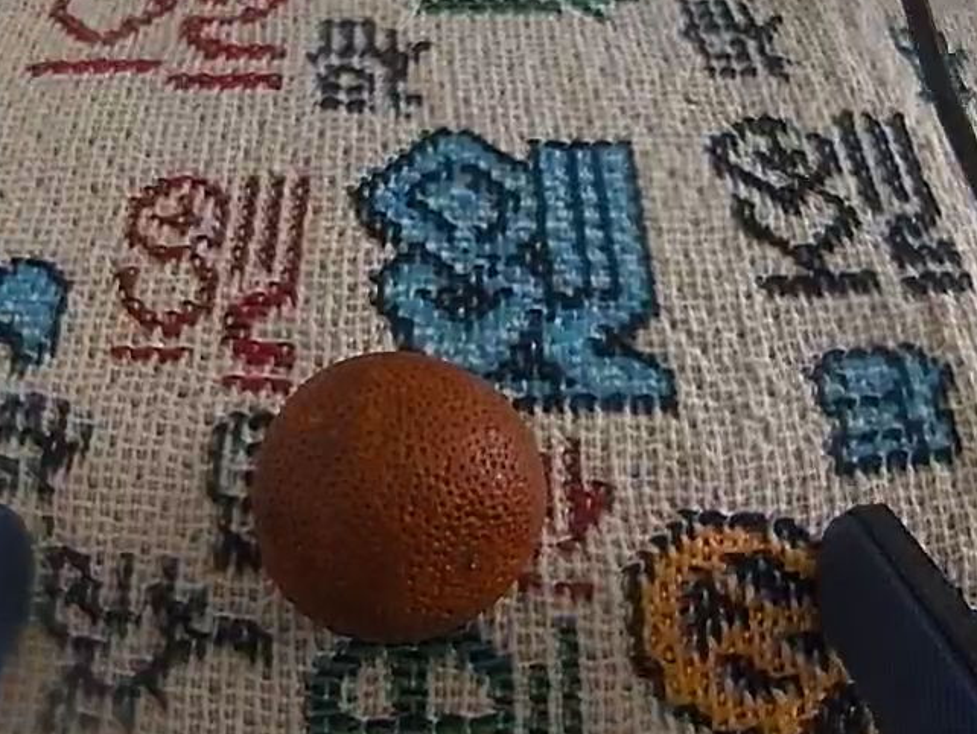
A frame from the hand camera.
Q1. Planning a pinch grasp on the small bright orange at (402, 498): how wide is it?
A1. 3.1 cm wide.

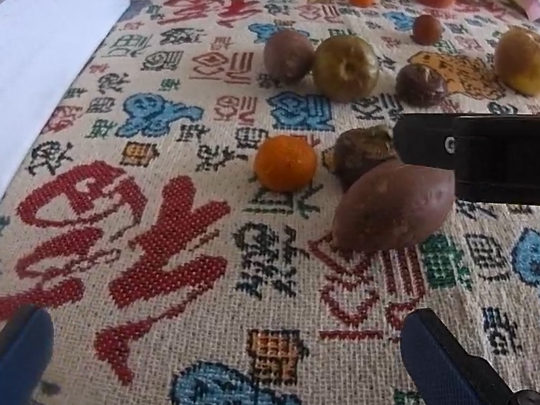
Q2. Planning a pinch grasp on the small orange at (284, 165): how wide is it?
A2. 3.3 cm wide.

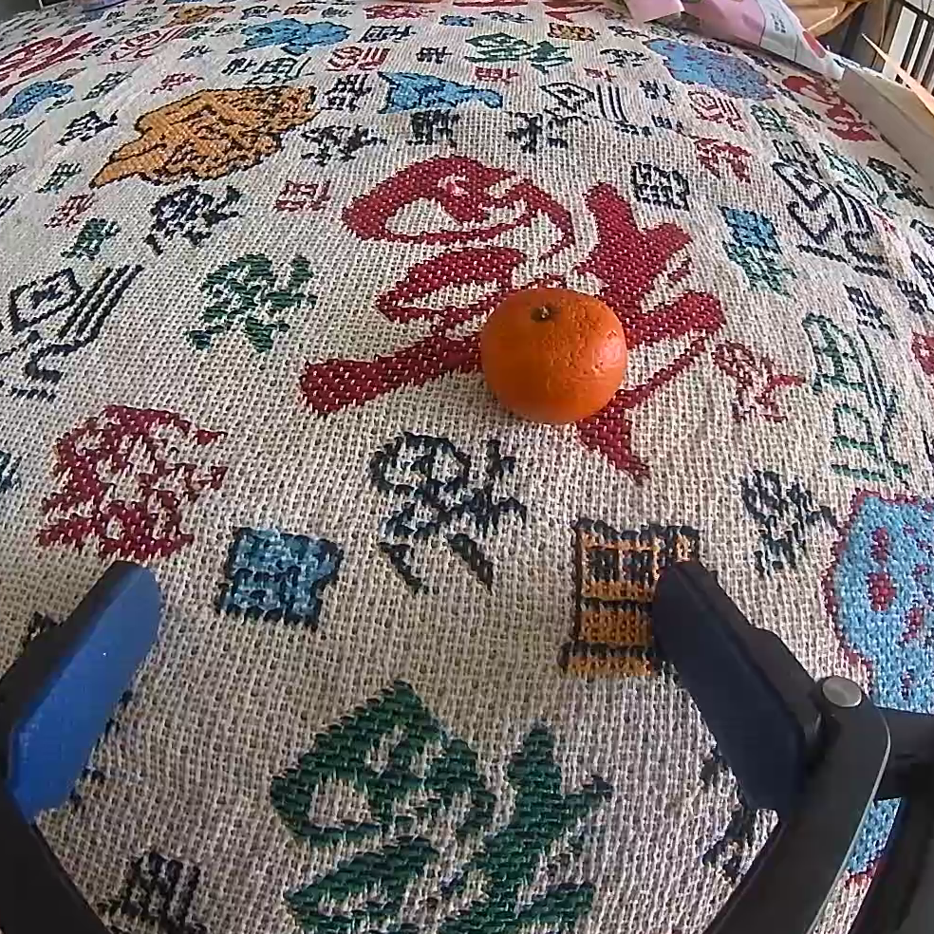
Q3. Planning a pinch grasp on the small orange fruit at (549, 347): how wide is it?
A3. 3.3 cm wide.

